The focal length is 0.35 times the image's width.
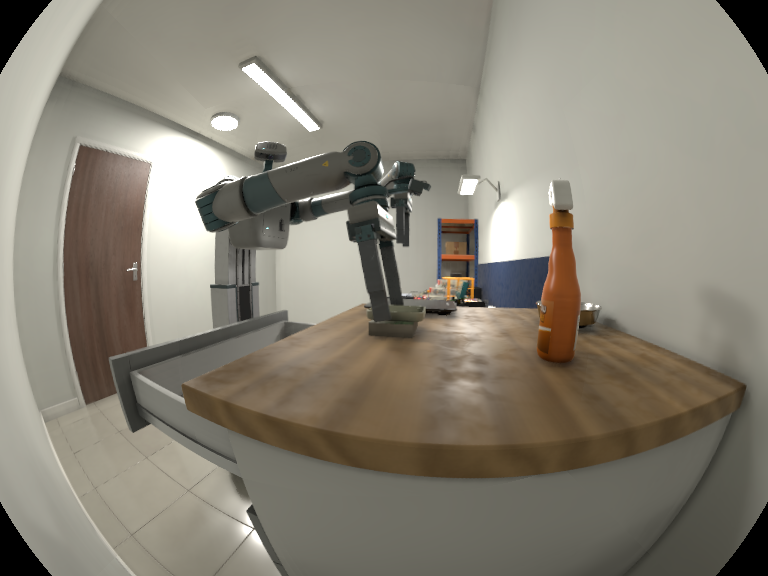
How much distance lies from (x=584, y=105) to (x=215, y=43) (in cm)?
201.4

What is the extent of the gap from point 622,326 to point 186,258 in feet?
10.111

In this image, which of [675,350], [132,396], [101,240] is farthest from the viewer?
[101,240]

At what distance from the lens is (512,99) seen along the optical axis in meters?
0.935

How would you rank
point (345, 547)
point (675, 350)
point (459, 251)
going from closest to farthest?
1. point (345, 547)
2. point (675, 350)
3. point (459, 251)

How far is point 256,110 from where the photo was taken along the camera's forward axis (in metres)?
1.882

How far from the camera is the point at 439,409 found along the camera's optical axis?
0.610 feet

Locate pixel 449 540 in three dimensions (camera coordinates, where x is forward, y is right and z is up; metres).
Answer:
(0.154, 0.058, -0.224)

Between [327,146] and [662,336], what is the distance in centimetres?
337.1

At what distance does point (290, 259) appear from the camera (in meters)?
3.763

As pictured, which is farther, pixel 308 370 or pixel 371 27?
pixel 371 27

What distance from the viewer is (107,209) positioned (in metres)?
1.209

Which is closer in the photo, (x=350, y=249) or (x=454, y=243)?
(x=454, y=243)

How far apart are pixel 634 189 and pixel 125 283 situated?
287.3cm

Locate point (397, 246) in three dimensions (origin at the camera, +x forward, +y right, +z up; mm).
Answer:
(3423, 176, 541)

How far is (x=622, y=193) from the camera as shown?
0.349 m

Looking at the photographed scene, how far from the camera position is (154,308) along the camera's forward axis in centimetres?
178.1

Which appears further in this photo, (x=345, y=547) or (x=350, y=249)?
(x=350, y=249)

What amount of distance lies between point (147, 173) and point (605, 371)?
2.937 metres

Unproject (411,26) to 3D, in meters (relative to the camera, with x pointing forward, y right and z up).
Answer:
(1.034, 0.166, 1.575)

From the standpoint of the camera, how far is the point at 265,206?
1.471 feet

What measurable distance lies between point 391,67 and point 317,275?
2.826 meters

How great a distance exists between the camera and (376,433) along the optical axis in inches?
6.11
